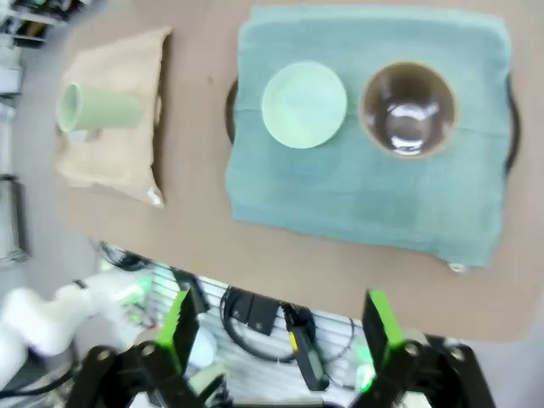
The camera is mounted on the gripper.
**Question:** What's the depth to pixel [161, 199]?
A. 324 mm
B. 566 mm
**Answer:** B

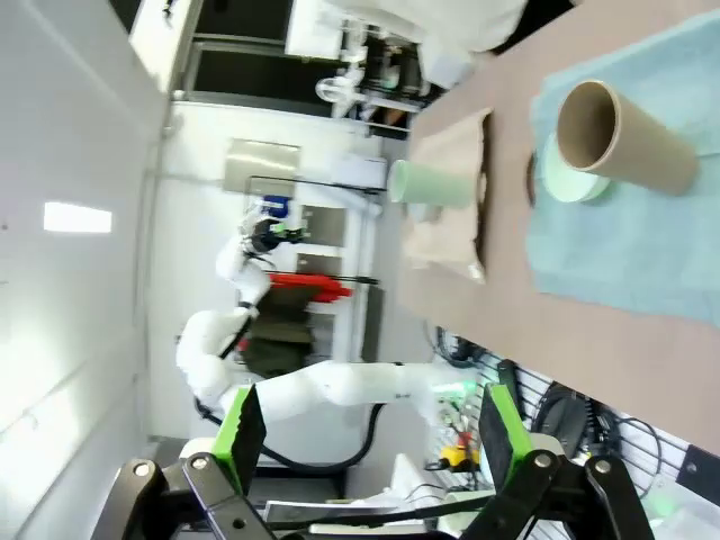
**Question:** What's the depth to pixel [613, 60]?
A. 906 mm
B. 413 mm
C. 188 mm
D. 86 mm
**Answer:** B

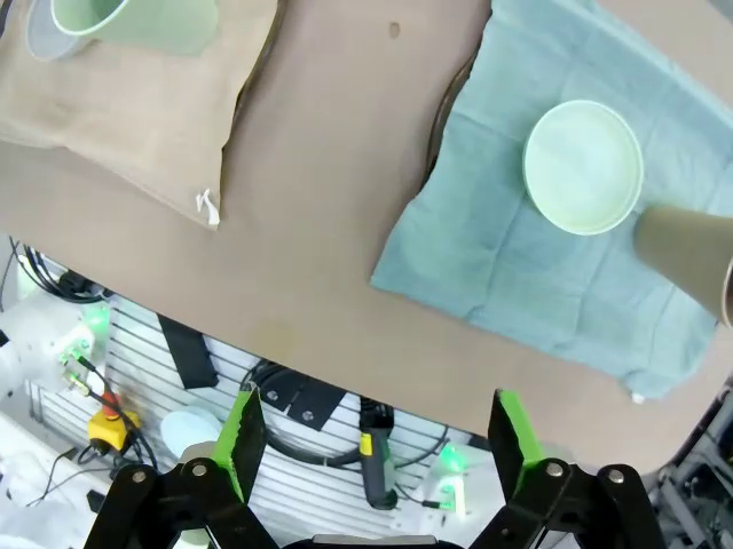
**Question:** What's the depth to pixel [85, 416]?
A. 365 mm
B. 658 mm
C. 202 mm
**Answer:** B

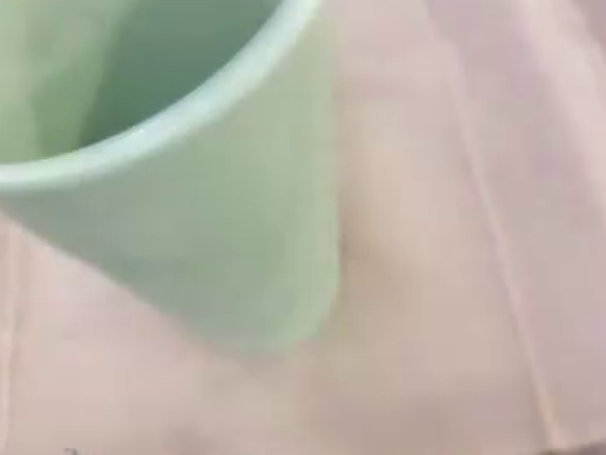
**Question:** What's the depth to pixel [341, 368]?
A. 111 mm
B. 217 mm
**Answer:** B

